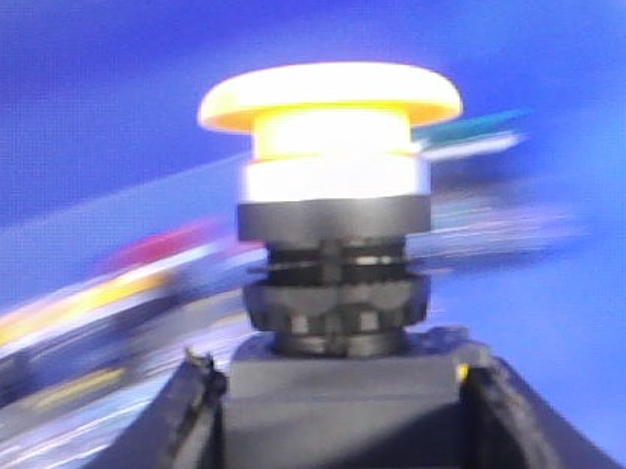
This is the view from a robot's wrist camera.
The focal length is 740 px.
The depth of the spot at <74, 342> is 35.3 centimeters.
The depth of the spot at <560, 377> is 34.7 centimeters.
The depth of the spot at <56, 164> is 36.9 centimeters.
The depth of the spot at <55, 80> is 32.4 centimeters.
